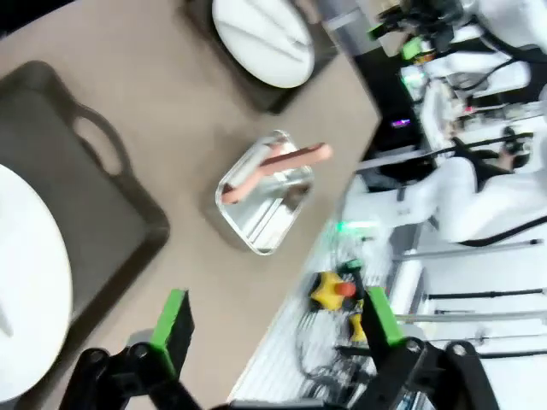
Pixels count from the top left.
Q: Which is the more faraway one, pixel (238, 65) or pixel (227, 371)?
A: pixel (238, 65)
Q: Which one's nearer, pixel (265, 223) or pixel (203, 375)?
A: pixel (203, 375)
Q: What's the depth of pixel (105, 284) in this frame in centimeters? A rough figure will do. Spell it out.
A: thirty-two centimetres
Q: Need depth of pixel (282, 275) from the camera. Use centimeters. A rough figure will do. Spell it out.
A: fifty-two centimetres
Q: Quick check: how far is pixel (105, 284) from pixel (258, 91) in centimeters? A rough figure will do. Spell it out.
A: forty-one centimetres
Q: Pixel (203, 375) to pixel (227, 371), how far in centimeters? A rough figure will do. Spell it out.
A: four centimetres
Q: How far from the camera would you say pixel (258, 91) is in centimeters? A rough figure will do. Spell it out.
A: fifty-three centimetres
